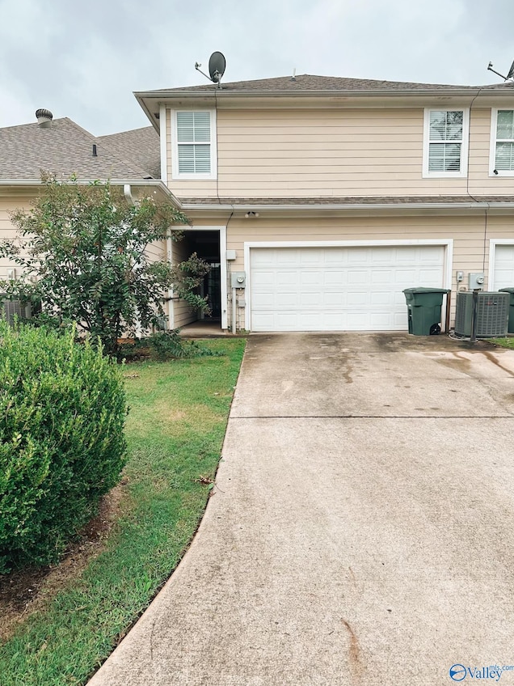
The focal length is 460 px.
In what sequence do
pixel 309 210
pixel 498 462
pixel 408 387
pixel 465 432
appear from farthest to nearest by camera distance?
pixel 309 210, pixel 408 387, pixel 465 432, pixel 498 462

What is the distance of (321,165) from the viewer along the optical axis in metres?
10.8

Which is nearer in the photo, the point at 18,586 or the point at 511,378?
the point at 18,586

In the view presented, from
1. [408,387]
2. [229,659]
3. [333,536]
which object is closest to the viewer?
[229,659]

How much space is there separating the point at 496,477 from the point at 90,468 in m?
2.84

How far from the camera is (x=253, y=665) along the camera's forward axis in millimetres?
1783

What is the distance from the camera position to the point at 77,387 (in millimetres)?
2320

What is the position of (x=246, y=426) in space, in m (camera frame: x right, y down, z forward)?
(-0.11, 0.82, 4.56)

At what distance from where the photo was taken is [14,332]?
2904mm

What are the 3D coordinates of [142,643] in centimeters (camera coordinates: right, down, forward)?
(-47, 122, 189)

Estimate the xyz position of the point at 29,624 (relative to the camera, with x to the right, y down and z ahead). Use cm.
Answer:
(-97, 120, 198)

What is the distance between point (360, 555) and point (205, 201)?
9.12m

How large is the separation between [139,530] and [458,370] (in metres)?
5.67

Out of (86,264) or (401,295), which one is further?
(401,295)

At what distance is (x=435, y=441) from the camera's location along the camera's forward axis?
4157mm

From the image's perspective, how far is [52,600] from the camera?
2.11 m

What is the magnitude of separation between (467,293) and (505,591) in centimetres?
810

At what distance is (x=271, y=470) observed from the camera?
3.57 m

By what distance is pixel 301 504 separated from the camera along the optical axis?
3.05 m

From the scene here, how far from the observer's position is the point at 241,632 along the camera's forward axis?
195 centimetres

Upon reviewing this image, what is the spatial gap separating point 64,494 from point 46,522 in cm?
15

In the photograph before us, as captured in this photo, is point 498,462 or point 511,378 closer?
point 498,462

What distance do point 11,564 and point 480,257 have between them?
11037 mm
